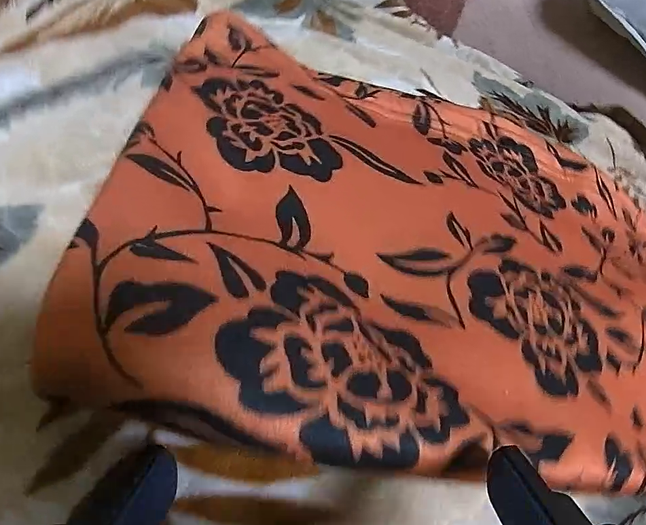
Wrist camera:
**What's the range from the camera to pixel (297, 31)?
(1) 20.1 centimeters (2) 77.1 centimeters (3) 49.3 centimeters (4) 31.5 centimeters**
(4) 31.5 centimeters

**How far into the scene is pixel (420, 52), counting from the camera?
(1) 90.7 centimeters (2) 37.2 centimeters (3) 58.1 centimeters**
(2) 37.2 centimeters

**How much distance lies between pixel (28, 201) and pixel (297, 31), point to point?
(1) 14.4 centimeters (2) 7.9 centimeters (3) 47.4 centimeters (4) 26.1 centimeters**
(4) 26.1 centimeters

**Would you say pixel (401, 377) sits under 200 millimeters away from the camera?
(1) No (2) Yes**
(2) Yes

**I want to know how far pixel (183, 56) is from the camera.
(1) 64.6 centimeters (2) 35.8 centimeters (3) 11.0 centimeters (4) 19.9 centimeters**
(4) 19.9 centimeters

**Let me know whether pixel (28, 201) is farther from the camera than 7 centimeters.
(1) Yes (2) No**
(1) Yes

